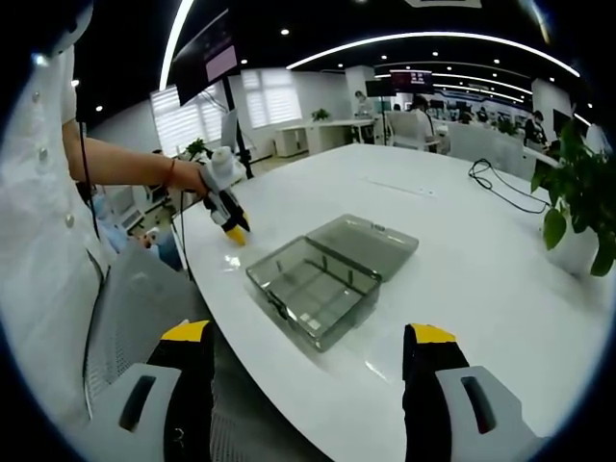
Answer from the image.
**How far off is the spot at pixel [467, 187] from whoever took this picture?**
Approximately 20.3 inches

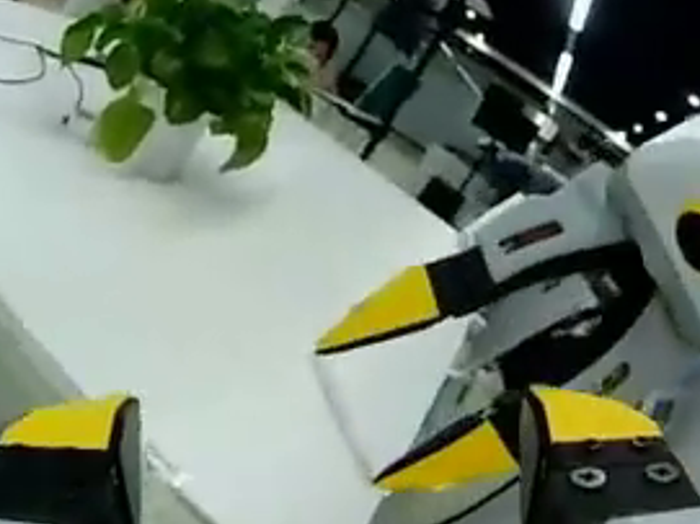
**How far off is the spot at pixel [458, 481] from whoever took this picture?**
Approximately 7.1 inches

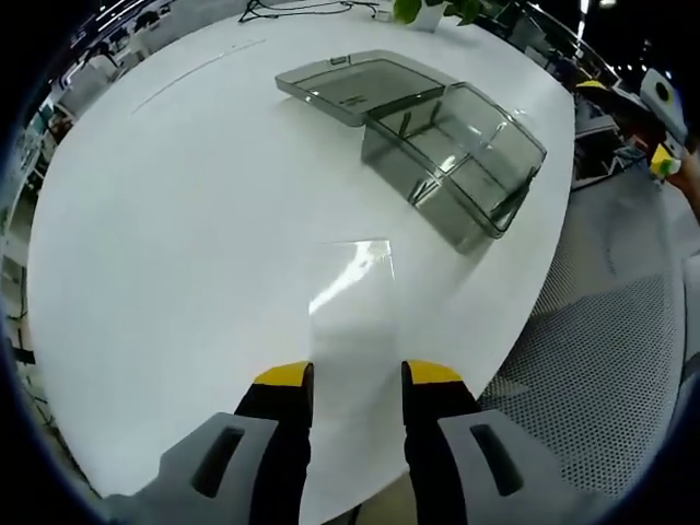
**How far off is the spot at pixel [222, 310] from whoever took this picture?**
Approximately 5.0 inches

